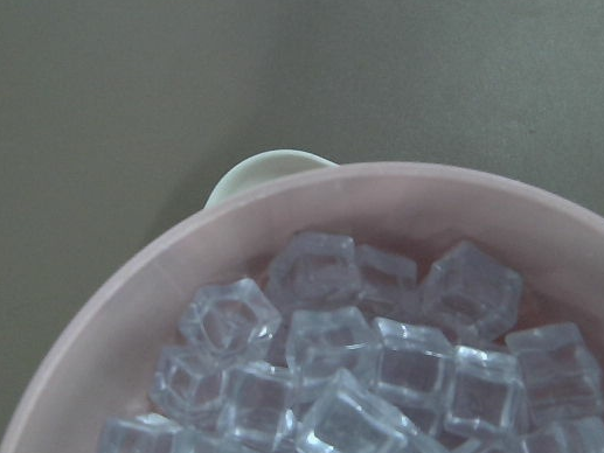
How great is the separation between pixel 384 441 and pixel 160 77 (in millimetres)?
188

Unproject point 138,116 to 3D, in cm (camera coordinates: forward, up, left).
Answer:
(25.3, 5.2, 7.8)

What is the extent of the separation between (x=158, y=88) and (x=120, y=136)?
0.029 metres

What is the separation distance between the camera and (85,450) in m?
0.163

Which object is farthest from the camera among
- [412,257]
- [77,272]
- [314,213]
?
[77,272]

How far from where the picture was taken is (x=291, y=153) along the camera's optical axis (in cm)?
23.3

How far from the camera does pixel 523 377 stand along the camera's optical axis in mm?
170

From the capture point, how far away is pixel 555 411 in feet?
0.544

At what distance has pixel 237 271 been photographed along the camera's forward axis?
7.09 inches

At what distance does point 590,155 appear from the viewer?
24.2 centimetres

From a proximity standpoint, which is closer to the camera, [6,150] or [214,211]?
[214,211]

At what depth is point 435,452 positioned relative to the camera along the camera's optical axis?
167 mm

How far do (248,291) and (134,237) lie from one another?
0.289 feet

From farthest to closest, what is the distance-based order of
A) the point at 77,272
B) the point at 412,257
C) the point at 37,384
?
the point at 77,272 > the point at 412,257 > the point at 37,384

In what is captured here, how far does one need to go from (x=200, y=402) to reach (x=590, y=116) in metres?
0.207

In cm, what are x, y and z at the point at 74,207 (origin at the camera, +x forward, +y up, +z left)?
(24.8, 0.9, 10.5)

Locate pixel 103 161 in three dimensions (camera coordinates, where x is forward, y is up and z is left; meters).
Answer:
(0.251, 0.030, 0.093)

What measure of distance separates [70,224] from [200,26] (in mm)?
113

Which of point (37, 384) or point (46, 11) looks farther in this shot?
point (46, 11)

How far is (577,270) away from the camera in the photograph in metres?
0.155

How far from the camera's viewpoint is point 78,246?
0.245m

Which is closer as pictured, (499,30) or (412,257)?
(412,257)

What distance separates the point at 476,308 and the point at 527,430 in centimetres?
3.8
